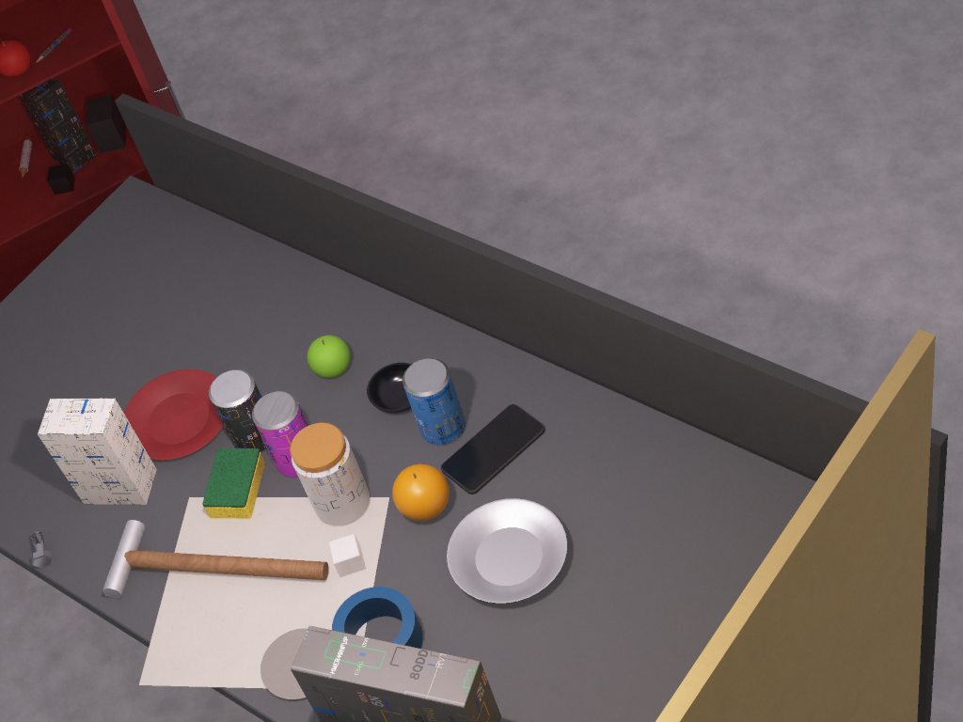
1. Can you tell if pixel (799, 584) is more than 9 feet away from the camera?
no
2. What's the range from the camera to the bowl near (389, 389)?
7.9 feet, roughly.
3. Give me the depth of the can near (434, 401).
Somewhere near 7.4 feet.
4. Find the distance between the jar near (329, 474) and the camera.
Looks like 7.2 feet.
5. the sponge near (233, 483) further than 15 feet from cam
no
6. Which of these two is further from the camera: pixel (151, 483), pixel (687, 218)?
That would be pixel (687, 218).
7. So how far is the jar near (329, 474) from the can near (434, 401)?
About 0.6 feet, straight-line.
